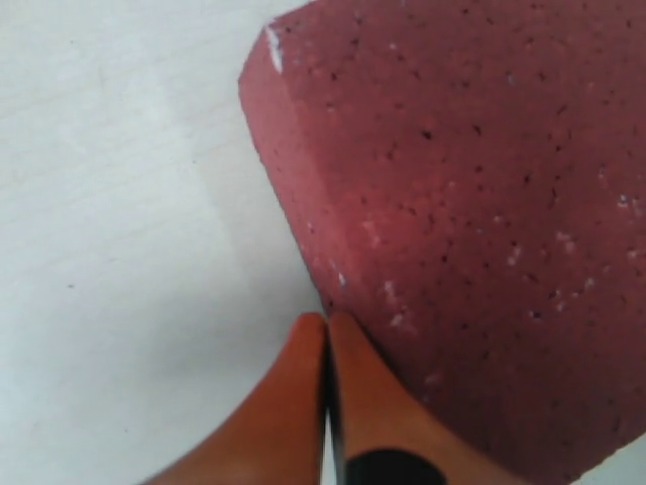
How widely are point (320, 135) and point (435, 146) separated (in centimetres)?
2.3

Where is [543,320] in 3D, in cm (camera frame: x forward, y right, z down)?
(10.3, 4.5, 2.1)

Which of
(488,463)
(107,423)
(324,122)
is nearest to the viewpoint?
(488,463)

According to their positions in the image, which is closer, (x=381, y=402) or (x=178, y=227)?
(x=381, y=402)

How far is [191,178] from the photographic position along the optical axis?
0.14m

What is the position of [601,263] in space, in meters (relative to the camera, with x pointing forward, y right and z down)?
(0.106, 0.059, 0.009)

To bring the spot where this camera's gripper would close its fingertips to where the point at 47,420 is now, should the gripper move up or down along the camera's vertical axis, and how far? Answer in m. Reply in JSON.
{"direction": "down", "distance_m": 0.019}

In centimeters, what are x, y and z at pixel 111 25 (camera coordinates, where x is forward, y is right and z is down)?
(12.8, -5.4, -5.0)

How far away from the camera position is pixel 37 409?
0.13 m

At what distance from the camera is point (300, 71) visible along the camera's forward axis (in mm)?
95

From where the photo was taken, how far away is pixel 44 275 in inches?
4.97

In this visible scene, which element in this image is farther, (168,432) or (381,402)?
(168,432)

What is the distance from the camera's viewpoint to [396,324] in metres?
0.10

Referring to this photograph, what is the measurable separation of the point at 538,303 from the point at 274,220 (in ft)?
0.24

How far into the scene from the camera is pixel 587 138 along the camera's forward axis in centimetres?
10.6

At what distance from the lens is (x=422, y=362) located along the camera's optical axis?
0.321 feet

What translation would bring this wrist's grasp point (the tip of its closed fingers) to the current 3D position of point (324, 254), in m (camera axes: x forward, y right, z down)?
(-0.004, -0.001, -0.024)

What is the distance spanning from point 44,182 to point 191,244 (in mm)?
39

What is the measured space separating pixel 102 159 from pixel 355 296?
7.5cm

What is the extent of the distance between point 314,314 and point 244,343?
34 millimetres

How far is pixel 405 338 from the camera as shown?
9.8cm

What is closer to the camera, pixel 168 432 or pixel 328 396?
pixel 328 396

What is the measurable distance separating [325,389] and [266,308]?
48 mm

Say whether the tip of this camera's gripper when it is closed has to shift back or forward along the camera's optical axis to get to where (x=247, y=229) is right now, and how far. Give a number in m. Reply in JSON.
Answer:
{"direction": "forward", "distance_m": 0.020}

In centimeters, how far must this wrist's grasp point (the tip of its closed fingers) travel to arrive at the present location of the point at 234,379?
3.5

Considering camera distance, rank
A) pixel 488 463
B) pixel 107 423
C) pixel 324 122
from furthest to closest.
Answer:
pixel 107 423
pixel 324 122
pixel 488 463

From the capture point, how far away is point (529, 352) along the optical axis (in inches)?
4.02
